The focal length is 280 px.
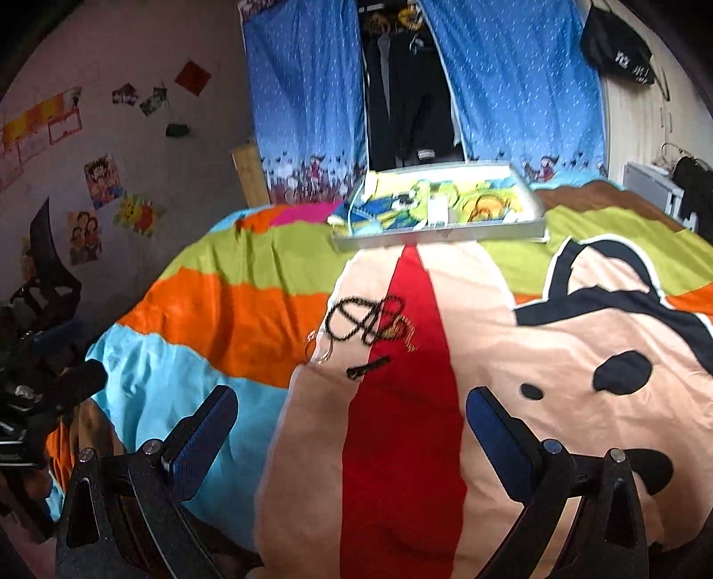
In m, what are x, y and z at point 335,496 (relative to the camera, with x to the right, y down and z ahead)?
(-0.015, 0.163, 0.199)

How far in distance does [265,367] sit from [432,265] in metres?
0.275

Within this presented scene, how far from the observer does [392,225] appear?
46.0 centimetres

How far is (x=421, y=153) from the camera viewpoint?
1.062 meters

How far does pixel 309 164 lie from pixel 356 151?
26.9 centimetres

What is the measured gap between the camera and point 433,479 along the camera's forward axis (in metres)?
0.193

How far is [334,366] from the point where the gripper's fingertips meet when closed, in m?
0.231

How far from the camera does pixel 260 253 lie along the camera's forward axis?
22.74 inches

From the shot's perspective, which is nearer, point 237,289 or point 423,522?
point 423,522

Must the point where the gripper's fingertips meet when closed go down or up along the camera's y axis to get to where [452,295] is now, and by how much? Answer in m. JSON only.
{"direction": "up", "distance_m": 0.058}

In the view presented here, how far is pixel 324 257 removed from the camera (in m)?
0.469

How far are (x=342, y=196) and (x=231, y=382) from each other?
108.9 centimetres

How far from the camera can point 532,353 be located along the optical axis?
274mm

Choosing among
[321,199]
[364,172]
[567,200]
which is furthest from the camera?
[321,199]

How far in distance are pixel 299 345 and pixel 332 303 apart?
0.259ft

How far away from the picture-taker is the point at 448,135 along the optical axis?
3.220 feet

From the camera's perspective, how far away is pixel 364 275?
0.413m

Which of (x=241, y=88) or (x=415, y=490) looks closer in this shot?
(x=415, y=490)

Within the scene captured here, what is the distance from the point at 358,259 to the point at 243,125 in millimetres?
2628

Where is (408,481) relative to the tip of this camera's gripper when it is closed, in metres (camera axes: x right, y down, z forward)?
(0.048, 0.110, 0.068)

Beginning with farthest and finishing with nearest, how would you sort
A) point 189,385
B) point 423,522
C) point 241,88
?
point 241,88, point 189,385, point 423,522

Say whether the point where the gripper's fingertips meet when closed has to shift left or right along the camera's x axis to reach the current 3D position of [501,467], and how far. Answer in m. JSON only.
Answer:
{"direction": "right", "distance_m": 0.050}

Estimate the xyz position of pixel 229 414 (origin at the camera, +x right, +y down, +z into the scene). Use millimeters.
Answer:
(-50, 43, 98)

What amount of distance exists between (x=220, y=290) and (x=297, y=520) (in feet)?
1.418

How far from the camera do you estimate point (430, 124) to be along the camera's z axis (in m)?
0.932

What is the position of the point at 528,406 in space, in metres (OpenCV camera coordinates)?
(0.178, 0.097, 0.222)

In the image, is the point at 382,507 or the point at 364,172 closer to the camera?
the point at 382,507
